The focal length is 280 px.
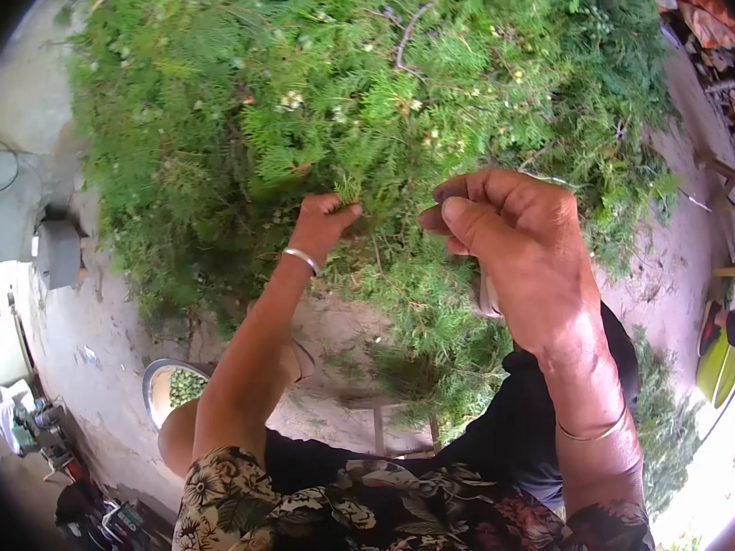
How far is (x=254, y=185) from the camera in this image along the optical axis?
1.438 ft

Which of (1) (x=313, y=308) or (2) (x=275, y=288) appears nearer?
(2) (x=275, y=288)

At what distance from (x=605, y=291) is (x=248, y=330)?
2.698 feet

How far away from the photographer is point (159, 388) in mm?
650

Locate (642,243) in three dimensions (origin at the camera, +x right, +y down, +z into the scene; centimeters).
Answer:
(80.1, -8.3, 52.2)

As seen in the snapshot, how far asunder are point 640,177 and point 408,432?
3.285 ft

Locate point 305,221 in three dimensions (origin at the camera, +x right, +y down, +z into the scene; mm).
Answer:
(-76, -65, 334)

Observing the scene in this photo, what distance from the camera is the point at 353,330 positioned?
66.7 cm

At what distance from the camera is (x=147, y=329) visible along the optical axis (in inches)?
29.64

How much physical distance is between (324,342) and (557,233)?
24.94 inches

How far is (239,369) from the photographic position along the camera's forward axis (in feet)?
0.83

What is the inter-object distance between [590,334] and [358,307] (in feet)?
1.86

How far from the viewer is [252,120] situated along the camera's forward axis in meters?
0.36

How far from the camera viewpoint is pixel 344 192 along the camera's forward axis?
0.37m

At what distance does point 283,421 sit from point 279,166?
0.67 metres

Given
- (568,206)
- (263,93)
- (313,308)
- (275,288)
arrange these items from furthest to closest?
(313,308), (263,93), (275,288), (568,206)

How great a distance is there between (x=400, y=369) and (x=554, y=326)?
581 millimetres

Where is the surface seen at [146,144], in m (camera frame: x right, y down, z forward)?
(-0.408, -0.232, 0.357)

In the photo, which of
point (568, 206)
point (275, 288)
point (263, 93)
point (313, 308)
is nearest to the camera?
point (568, 206)

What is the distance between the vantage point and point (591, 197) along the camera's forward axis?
49.9 centimetres

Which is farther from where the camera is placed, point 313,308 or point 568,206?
point 313,308

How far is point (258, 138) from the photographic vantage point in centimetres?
37.2

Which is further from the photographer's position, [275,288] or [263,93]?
[263,93]
